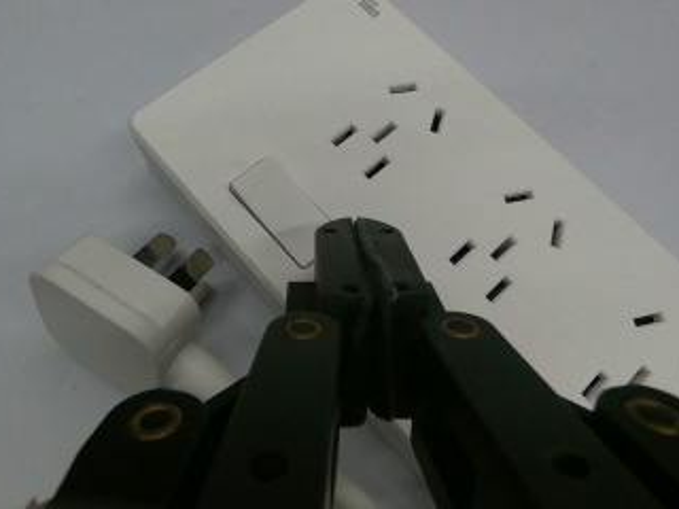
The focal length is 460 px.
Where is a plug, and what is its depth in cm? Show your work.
Position in the image: (122, 312)
Endpoints: (65, 253), (190, 340)
Span in the image = √((190 − 65)² + (340 − 253)²) = 152 px
Real span ≈ 3.3 cm
Distance from the camera = focal length × real span / span in the image = 460 × 3.3 / 152 = 10.0 cm
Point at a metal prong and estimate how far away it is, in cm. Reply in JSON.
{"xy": [155, 253], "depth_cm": 12.6}
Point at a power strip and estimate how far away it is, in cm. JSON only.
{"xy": [334, 124], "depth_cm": 12.6}
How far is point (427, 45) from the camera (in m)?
0.14
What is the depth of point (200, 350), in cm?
10.7
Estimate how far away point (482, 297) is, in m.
0.11
